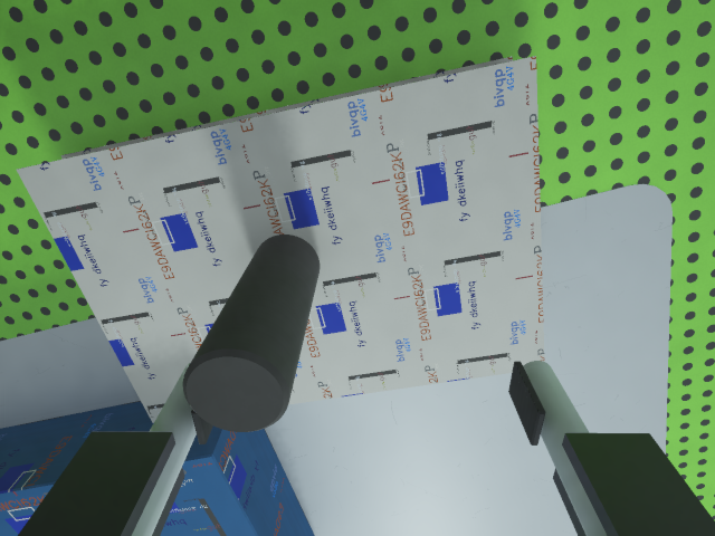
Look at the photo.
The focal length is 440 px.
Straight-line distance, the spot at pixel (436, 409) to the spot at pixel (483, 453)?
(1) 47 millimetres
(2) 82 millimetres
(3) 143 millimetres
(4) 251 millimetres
1
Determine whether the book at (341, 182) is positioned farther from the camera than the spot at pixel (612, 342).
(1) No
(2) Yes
1
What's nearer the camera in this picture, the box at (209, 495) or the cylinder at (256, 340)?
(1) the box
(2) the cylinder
2
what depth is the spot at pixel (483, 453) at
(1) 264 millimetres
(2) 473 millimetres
1
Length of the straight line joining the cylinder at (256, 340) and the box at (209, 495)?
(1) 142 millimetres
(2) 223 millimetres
1
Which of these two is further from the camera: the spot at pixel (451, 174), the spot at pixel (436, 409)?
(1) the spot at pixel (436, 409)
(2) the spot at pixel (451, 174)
1
